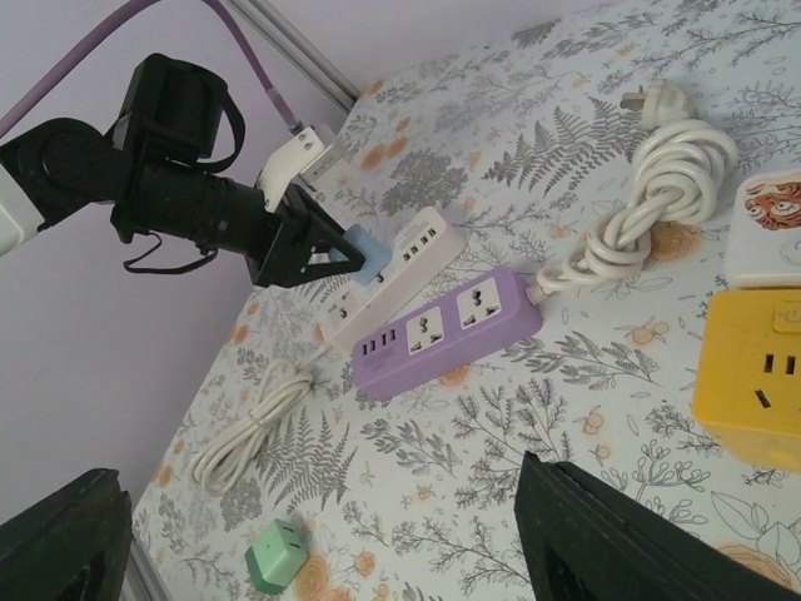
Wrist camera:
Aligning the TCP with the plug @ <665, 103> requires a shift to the right.
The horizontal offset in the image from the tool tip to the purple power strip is 10.9 cm right.
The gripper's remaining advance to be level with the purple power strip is 28.2 cm.
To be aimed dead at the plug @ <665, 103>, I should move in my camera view up.
